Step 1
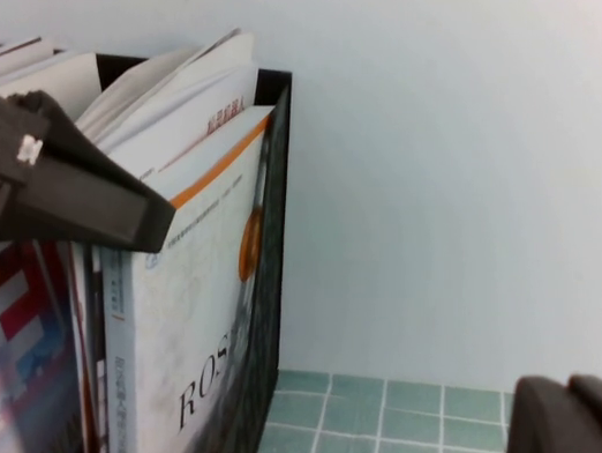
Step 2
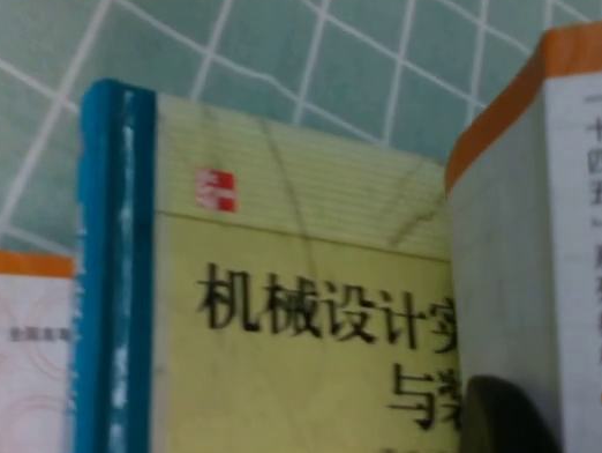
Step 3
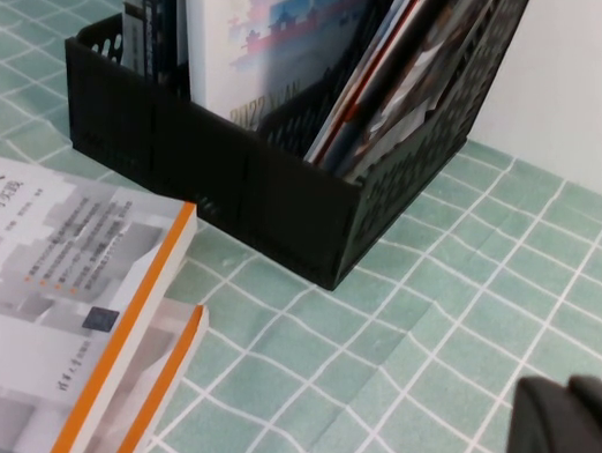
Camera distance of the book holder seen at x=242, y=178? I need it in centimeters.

I'd estimate 45.8 cm.

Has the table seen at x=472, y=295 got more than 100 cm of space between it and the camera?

Nope.

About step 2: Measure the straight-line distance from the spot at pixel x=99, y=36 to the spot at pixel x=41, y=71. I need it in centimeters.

Just about 2.8 cm.

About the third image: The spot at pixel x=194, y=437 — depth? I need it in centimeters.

Roughly 37.2 cm.

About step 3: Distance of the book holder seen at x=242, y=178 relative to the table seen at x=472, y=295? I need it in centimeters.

Best guess: 18.0 cm.

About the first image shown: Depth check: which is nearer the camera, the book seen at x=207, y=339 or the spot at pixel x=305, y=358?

Looks like the book seen at x=207, y=339.

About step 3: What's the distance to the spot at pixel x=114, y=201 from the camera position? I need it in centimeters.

Its depth is about 42.3 cm.

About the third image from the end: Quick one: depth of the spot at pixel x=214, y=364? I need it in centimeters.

39.7 cm.

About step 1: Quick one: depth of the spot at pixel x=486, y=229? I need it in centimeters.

Maybe 52.2 cm.

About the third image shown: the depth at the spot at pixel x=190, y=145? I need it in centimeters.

Roughly 46.8 cm from the viewpoint.

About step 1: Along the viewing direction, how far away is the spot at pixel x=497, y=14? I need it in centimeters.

Around 45.6 cm.

